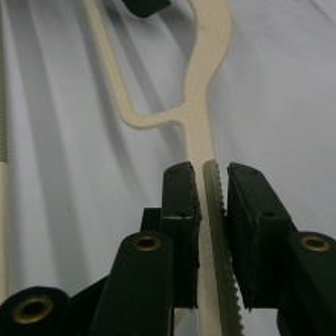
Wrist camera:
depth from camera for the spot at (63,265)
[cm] about 13.4 centimeters
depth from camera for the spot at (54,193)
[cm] about 15.0 centimeters
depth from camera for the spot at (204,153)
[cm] about 11.5 centimeters
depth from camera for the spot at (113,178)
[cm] about 15.3 centimeters
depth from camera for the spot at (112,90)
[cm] about 17.6 centimeters
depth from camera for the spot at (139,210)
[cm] about 14.6 centimeters
